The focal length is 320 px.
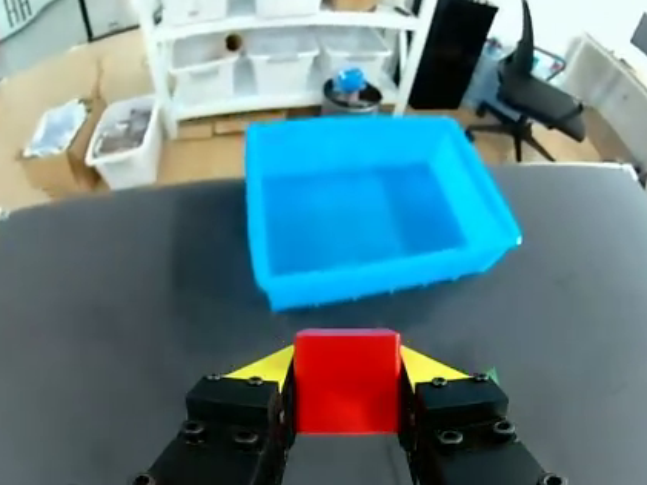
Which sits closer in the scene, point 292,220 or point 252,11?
point 292,220

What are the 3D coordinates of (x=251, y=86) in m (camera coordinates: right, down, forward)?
(-0.336, -0.697, 1.319)

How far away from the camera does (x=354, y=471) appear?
21.1 centimetres

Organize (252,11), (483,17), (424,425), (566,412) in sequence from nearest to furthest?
(424,425), (566,412), (252,11), (483,17)

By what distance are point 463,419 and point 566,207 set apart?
45.6 cm

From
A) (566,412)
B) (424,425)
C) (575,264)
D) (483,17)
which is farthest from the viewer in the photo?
(483,17)

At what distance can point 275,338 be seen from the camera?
268mm

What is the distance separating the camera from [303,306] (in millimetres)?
281

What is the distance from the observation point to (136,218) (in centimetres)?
31.7

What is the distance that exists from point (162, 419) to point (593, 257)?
21.17 inches

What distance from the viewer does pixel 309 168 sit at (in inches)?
13.77

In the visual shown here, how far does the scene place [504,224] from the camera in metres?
0.264

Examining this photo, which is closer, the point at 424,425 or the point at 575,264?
the point at 424,425

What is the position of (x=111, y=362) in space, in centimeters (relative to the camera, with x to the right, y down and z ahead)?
(-19.6, 11.2, 23.6)

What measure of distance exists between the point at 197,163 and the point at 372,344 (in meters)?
1.414

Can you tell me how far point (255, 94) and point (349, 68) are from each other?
0.433 m

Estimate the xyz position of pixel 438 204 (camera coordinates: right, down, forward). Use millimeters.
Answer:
(131, -42, 352)

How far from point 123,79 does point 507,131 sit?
7.759 feet

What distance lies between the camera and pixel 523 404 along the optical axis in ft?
0.786

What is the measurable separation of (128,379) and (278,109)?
1441 mm

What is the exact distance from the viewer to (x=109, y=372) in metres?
0.231

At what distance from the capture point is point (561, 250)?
1.102ft

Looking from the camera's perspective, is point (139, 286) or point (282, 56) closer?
point (139, 286)
